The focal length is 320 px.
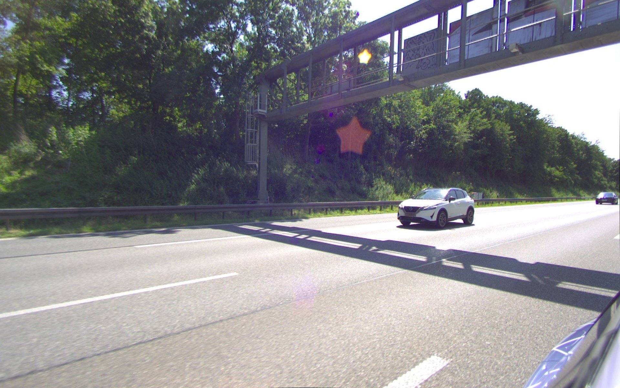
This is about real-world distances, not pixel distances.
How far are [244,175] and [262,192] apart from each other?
157 cm

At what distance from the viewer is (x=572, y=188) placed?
7784 cm

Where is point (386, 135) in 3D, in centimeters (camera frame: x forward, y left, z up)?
(3919, -985, 644)

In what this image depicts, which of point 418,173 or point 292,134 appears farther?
point 418,173

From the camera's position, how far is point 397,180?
1332 inches

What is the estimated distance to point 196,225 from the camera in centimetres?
1295

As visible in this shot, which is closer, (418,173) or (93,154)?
(93,154)

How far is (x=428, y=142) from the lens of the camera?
129 feet

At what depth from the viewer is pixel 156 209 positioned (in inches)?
498

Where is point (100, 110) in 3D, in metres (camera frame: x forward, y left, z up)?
(33.66, 21.54, 8.02)

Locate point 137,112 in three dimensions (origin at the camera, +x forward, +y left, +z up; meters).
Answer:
(21.76, 11.42, 5.06)

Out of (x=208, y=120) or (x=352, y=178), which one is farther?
(x=352, y=178)

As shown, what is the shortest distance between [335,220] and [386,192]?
1469cm

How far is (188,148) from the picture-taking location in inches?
823

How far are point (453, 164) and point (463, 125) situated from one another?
22.2 ft

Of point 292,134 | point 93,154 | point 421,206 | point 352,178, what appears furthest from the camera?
point 292,134

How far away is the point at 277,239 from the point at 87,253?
462 centimetres

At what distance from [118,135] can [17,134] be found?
4424 millimetres

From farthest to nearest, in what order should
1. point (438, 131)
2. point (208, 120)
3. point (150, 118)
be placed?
point (438, 131) > point (208, 120) > point (150, 118)

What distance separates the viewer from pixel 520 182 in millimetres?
60570

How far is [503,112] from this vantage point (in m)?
60.2

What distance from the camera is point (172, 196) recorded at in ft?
53.9

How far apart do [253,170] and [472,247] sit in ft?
48.2
